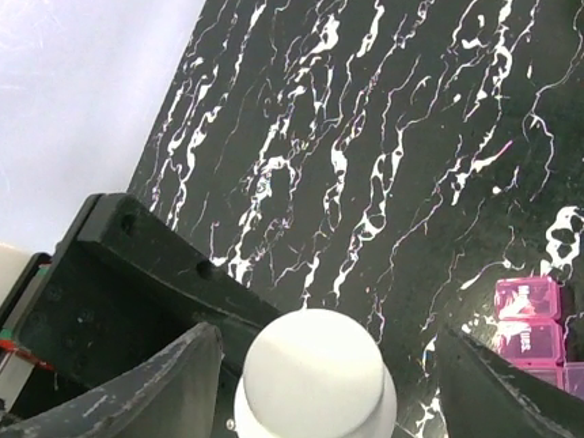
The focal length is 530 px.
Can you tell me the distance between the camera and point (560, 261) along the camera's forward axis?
0.352m

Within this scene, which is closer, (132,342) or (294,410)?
(294,410)

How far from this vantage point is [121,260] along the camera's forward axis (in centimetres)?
18.5

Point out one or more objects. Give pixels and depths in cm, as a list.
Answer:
- magenta pill box [549,342]: 32.2 cm

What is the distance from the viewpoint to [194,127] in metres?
0.662

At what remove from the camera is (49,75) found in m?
0.659

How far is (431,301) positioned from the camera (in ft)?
1.332

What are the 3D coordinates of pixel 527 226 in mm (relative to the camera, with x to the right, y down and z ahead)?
(170, 5, 372)

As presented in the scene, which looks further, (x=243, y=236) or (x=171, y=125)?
(x=171, y=125)

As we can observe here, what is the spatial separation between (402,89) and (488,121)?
0.092 meters

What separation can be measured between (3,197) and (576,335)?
64.4 cm

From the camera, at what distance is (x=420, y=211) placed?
43.2cm

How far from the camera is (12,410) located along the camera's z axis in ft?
0.554

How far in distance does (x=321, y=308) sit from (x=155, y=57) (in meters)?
0.436

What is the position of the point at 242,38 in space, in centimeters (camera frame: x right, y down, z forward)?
(-5.6, -20.9, 64.3)

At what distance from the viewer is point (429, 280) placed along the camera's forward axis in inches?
16.19

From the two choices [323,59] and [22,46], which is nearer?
[323,59]

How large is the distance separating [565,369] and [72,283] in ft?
0.936
